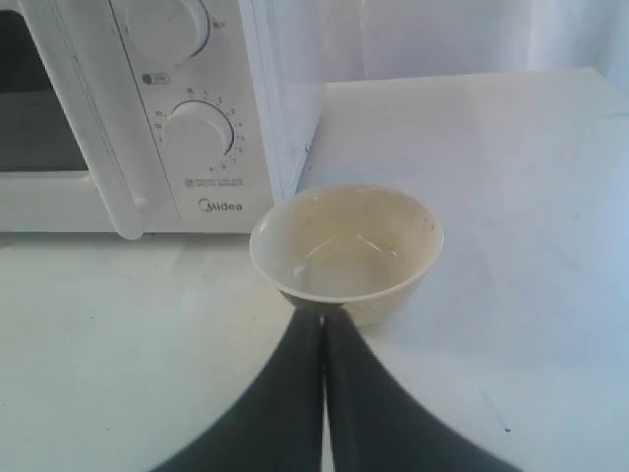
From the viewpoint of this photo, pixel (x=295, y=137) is 450 millimetres away.
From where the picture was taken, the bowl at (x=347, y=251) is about 384 millimetres away.
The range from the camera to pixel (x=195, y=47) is 290 millimetres.
